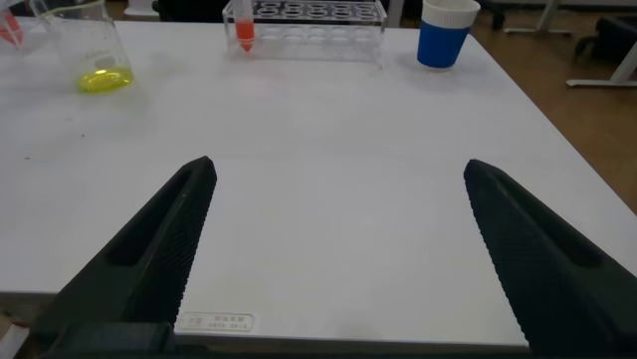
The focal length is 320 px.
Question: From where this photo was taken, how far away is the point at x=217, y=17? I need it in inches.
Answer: 41.4 inches

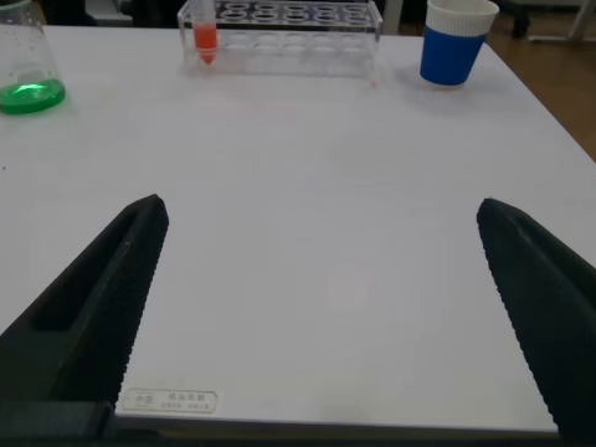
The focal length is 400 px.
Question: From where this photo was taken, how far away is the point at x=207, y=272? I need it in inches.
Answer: 11.2 inches

